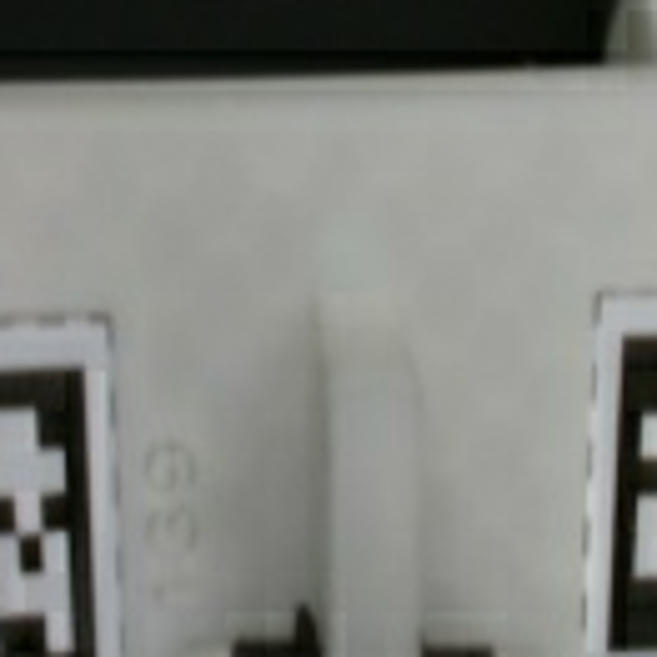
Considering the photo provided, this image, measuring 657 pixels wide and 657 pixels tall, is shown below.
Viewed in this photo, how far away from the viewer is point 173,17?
0.133 metres

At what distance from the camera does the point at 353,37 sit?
0.444ft

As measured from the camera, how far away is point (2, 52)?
5.24 inches

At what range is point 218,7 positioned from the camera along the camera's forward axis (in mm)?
133

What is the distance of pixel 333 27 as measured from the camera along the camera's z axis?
0.135m

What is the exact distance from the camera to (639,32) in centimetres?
10.4

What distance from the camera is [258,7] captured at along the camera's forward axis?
13.4 centimetres

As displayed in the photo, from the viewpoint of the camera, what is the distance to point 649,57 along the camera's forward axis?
0.102 m
